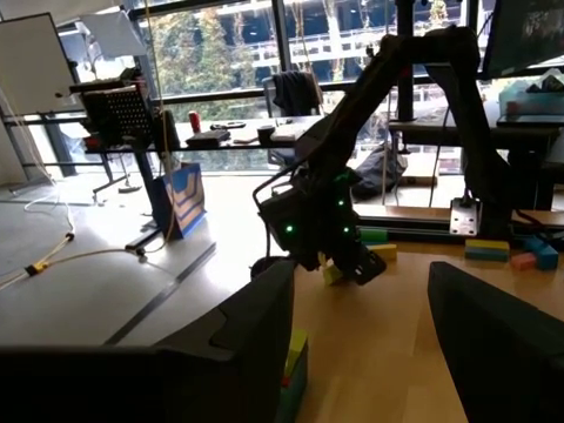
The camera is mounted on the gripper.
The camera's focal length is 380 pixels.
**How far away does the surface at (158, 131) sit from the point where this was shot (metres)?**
Approx. 2.37 m.

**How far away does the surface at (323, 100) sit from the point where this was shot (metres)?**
Approx. 3.32 m.

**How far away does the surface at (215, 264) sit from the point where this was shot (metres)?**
Approx. 2.59 m.

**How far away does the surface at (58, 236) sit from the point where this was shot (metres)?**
Approx. 3.38 m.

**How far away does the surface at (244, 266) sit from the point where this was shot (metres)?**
Approx. 2.52 m.

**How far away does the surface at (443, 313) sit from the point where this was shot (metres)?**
Approx. 0.09 m.

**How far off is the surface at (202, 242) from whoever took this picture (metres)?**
Approx. 2.91 m.

